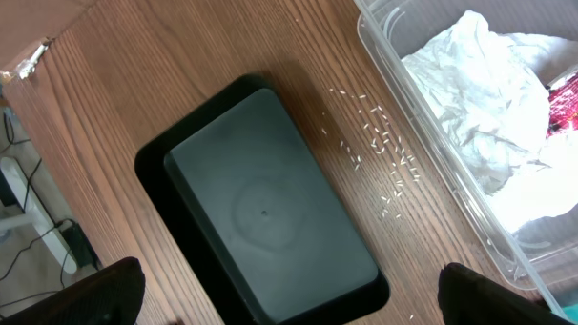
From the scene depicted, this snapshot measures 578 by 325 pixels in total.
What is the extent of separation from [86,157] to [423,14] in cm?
44.2

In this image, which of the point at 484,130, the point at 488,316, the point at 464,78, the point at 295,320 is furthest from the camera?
the point at 295,320

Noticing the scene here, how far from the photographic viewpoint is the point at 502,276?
31.0 centimetres

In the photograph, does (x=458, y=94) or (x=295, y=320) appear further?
(x=295, y=320)

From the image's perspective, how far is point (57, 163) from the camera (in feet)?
1.41

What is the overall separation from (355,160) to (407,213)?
0.08m

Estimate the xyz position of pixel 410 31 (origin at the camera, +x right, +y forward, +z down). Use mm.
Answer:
(121, 305, -130)

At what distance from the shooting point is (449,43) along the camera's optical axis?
27.6 cm

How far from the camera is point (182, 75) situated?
37.1cm

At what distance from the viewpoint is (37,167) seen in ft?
5.29

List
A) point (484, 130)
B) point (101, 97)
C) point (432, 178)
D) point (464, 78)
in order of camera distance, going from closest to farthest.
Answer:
point (484, 130)
point (464, 78)
point (432, 178)
point (101, 97)

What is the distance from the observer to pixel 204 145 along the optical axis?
369 millimetres

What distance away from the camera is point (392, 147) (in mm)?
323

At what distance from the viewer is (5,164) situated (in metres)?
1.62

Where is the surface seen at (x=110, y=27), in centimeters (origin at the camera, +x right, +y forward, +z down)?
(-22.2, 38.7, -16.8)

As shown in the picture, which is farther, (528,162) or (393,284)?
(393,284)

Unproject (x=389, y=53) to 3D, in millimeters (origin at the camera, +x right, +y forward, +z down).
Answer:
(74, 227, -80)

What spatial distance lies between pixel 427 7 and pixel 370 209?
211 millimetres

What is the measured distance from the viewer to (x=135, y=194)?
1.328ft

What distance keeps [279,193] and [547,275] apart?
281mm

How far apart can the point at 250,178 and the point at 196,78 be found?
134 millimetres

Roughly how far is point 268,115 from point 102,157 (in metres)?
0.24

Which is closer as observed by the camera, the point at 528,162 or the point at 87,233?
the point at 528,162
